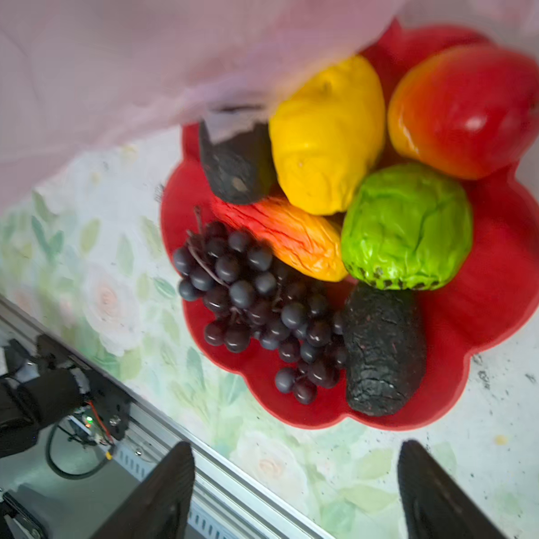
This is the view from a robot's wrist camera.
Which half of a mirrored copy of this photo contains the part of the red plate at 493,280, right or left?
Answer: left
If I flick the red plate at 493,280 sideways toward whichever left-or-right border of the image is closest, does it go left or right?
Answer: right
